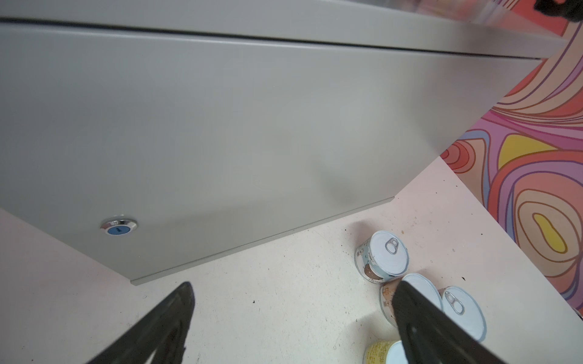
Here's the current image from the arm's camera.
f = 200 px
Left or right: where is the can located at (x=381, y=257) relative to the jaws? right
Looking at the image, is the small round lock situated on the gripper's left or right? left
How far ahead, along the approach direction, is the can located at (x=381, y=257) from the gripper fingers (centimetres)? 19.8
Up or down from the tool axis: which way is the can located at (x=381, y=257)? down
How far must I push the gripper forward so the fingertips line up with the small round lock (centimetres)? 8.9
